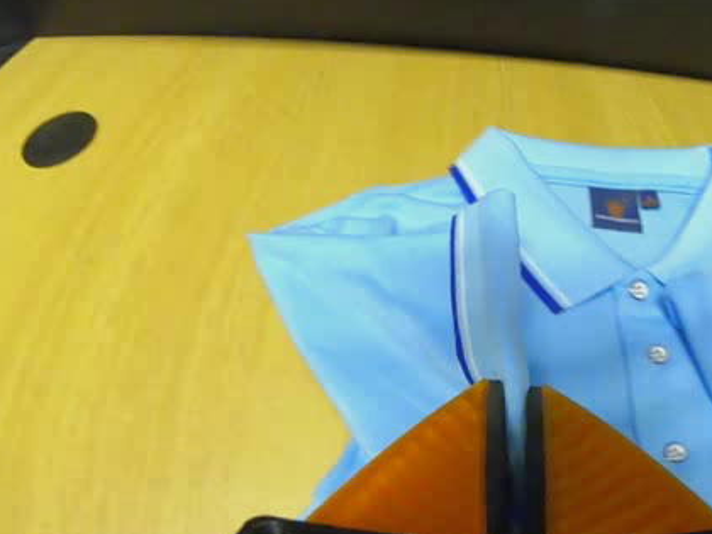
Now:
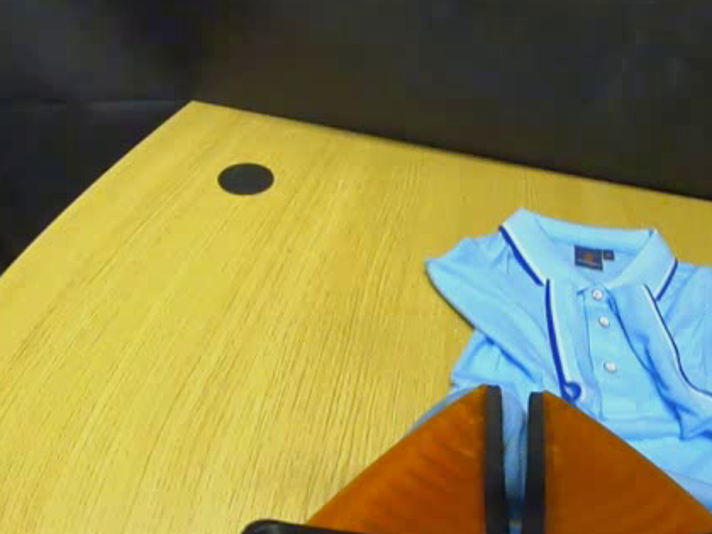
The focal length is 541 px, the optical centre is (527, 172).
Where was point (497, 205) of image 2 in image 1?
[448, 128]
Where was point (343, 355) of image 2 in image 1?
[173, 471]
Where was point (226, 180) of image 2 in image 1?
[32, 146]
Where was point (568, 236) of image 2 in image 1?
[577, 177]
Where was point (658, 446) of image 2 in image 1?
out of view
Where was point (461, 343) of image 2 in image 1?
hidden
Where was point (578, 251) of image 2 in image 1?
[598, 205]
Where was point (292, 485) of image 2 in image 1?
out of view
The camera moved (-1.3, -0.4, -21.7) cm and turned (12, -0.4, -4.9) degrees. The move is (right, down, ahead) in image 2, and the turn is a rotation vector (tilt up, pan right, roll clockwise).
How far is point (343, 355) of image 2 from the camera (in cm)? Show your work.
In image 1: (173, 471)
Lens distortion: too large to triangulate
Estimated depth ≈ 32.2 cm
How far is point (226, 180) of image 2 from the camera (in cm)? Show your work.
In image 1: (32, 146)
Lens distortion: too large to triangulate
Estimated depth ≈ 44.7 cm
